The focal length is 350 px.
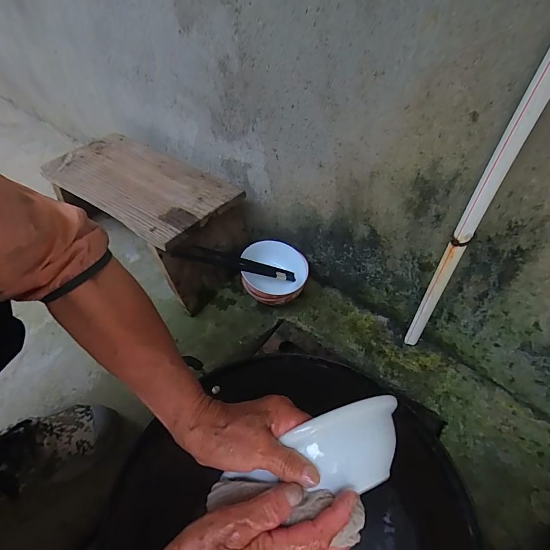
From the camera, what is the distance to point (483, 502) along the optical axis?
48.0 cm

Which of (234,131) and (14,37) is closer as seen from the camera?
(234,131)

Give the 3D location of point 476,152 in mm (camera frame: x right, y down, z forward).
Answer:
(227, -138, 392)

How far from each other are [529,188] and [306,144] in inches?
11.91

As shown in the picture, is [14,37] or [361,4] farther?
[14,37]

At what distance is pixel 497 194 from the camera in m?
0.400

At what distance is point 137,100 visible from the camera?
81.6 centimetres

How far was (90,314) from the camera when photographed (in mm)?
303

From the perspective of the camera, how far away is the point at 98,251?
323 millimetres

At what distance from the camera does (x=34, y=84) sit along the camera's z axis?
3.840 ft

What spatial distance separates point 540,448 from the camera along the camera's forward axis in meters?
0.516

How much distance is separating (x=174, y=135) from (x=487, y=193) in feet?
2.102

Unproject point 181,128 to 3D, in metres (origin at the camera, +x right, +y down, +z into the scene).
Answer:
(-0.201, -0.315, 0.744)

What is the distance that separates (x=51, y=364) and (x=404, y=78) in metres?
0.715

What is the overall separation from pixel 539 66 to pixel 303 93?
28.0cm

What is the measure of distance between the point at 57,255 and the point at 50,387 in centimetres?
42.6

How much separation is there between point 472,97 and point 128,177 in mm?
592

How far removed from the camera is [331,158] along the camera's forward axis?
1.726ft

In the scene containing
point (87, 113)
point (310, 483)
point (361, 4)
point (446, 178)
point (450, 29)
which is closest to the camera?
point (310, 483)

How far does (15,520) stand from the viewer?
0.459 m

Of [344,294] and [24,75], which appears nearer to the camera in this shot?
[344,294]

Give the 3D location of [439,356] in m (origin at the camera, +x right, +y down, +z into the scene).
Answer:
(0.281, 0.140, 0.602)

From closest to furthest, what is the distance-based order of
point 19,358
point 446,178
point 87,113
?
point 446,178 < point 19,358 < point 87,113
